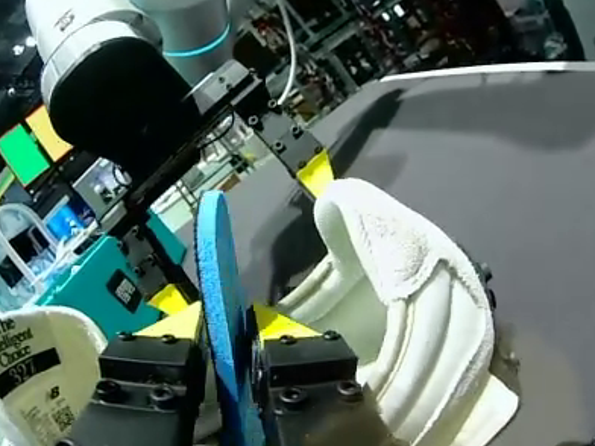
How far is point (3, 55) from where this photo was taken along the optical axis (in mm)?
3478

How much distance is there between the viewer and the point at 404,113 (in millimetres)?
490

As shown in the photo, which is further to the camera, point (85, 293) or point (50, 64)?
point (85, 293)

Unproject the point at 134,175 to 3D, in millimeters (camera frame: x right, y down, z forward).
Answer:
(-101, -29, 180)

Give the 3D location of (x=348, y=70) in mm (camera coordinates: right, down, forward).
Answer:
(406, -1097, 2155)

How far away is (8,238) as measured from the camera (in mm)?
3673

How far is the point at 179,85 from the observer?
159 millimetres

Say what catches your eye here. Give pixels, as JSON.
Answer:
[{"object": "insole", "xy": [219, 266]}]

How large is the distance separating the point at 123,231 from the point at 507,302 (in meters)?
0.23

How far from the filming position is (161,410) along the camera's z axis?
0.06m

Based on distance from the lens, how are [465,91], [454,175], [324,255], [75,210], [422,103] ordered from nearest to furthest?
[454,175]
[324,255]
[465,91]
[422,103]
[75,210]

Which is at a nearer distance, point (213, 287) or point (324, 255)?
point (213, 287)

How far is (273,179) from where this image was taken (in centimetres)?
67.4

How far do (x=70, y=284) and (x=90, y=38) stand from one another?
1.026 feet

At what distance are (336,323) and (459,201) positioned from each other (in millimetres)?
170

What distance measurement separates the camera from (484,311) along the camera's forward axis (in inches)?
3.59

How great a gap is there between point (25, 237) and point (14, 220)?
35.9cm

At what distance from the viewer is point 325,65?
6.755 feet
